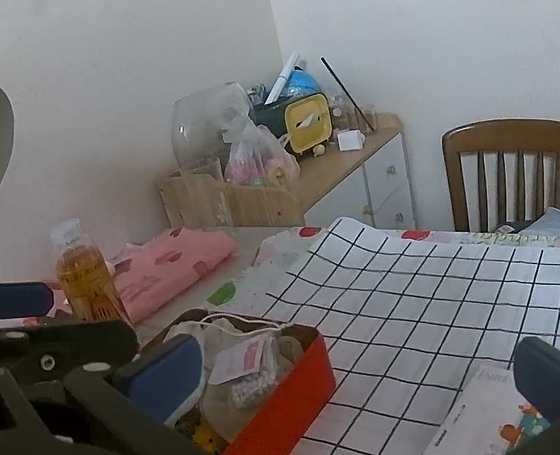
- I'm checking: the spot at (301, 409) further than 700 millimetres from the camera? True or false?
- false
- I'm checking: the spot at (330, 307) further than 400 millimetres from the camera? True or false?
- true
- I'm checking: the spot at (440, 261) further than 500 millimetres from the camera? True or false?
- true
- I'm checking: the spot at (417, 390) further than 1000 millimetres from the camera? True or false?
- false
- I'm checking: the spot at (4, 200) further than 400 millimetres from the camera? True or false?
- true
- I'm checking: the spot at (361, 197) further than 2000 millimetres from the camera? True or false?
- false
